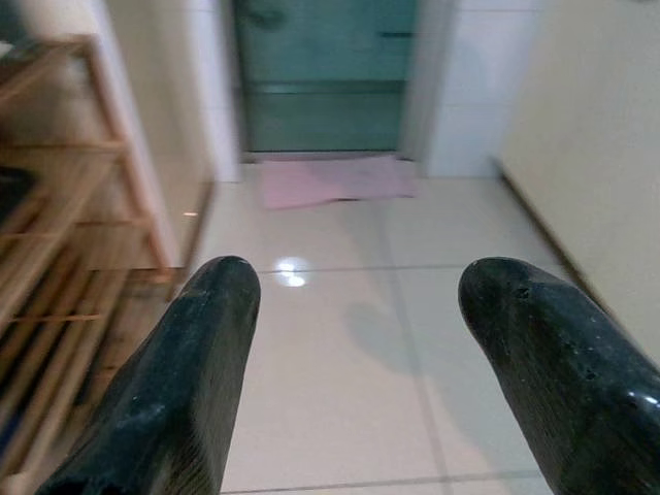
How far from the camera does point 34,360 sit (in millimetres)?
588

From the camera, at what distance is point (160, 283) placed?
0.97 m

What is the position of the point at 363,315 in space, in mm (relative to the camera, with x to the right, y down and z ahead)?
(76, 169, 981)

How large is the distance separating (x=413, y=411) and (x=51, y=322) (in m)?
0.65

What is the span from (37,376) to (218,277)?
2.200 ft

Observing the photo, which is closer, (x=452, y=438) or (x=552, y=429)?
(x=552, y=429)

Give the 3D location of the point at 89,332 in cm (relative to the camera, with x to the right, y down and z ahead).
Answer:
(-39.3, 14.7, 68.3)

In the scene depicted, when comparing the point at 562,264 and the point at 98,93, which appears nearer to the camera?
the point at 98,93

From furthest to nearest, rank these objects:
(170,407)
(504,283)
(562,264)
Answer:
(562,264)
(504,283)
(170,407)

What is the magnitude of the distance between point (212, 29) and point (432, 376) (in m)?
1.01

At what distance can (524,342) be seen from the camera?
7.5cm

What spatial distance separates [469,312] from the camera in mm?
97

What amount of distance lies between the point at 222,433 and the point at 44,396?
0.66 metres

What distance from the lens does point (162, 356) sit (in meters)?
0.06

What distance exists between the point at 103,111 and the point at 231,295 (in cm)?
81.6

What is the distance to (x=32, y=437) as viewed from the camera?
547 mm

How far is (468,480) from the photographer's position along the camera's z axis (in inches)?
29.09

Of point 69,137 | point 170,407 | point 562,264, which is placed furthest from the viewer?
point 562,264

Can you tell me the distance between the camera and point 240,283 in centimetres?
8.9

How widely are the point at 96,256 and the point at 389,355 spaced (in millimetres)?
626

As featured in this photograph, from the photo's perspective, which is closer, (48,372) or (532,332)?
(532,332)

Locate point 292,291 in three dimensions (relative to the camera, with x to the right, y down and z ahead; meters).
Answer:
(-0.094, 0.120, 1.033)

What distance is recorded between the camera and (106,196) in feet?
2.71
